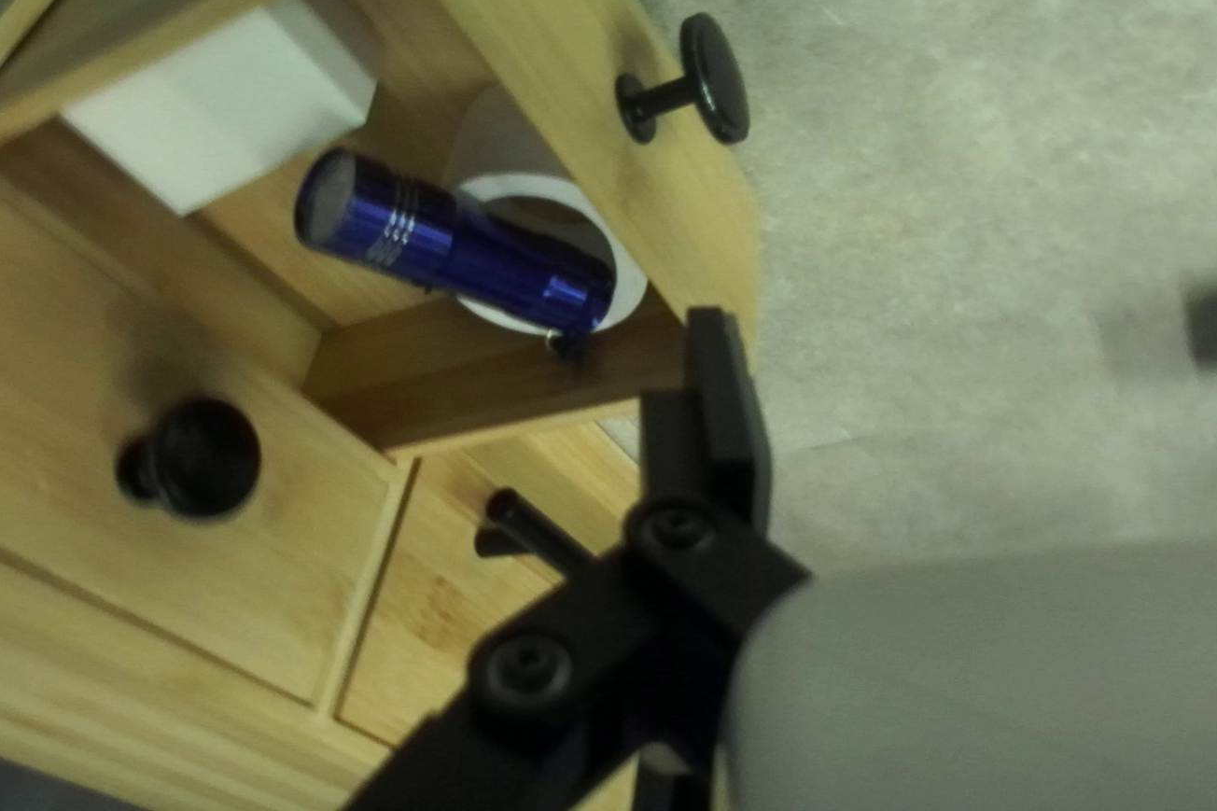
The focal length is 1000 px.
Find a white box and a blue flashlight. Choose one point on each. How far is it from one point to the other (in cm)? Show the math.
White box: pixel (220, 101), depth ~ 23.5 cm
Blue flashlight: pixel (463, 248), depth ~ 24.2 cm
Gap across the image ~ 6.6 cm
Depth gap = 24.2 - 23.5 = 0.7 cm
Total distance = sqrt(gap across the image**2 + depth gap**2) = sqrt(6.6**2 + 0.7**2) = 6.6 cm
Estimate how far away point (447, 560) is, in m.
0.331
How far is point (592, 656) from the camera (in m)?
0.096
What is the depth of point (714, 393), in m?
0.123
